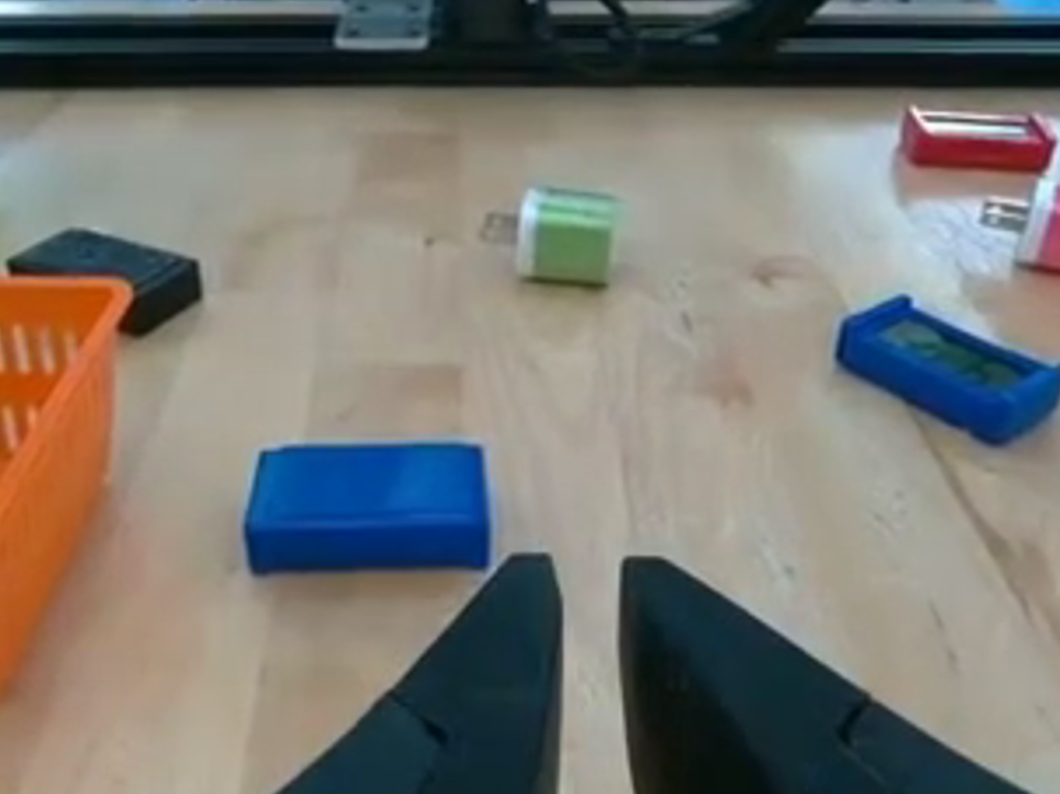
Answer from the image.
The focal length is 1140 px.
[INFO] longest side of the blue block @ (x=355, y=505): 6.0 centimetres.
